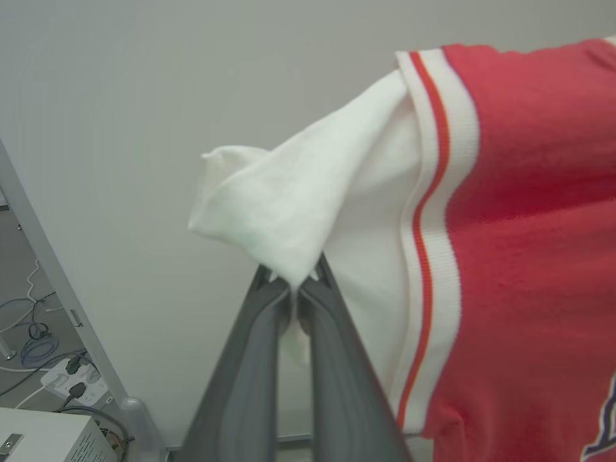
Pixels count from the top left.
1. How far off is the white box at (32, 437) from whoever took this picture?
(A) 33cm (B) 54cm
B
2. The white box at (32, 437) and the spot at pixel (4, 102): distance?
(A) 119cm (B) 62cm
B
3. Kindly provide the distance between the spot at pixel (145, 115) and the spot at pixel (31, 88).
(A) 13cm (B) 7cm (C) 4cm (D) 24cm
A
